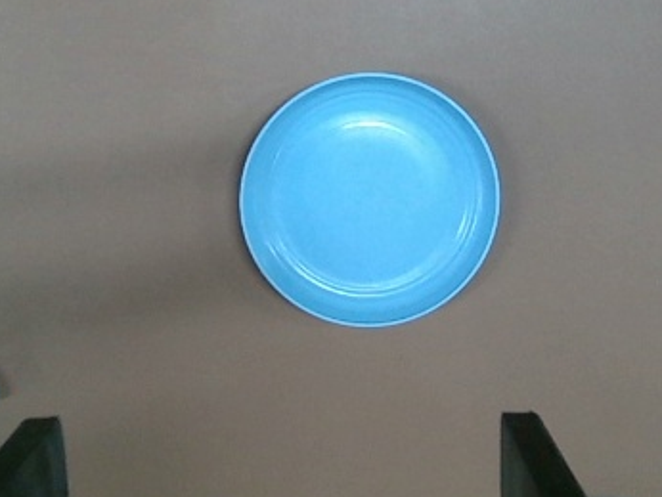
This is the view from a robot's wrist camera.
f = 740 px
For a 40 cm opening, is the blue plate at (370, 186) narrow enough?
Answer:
yes
